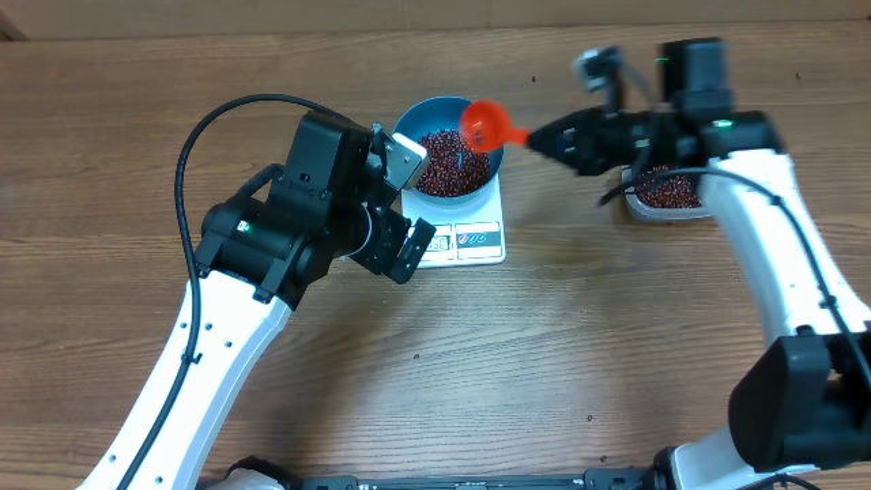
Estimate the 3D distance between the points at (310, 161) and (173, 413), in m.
0.203
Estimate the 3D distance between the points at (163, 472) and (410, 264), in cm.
29.6
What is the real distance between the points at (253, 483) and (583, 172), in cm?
47.6
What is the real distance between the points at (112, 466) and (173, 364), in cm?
7.0
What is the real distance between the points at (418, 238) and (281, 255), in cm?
20.8
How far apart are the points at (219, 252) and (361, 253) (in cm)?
19.5
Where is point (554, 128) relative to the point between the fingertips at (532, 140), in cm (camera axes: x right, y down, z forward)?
2.0, -0.9, -3.1
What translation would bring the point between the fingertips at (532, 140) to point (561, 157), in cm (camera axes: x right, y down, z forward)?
2.9, 2.4, -2.8
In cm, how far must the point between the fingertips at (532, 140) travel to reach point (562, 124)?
5.3
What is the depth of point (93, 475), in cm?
38.5
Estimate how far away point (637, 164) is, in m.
0.674
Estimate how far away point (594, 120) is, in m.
0.650
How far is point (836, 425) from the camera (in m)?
0.452
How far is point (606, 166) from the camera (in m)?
0.686
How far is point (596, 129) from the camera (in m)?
0.653
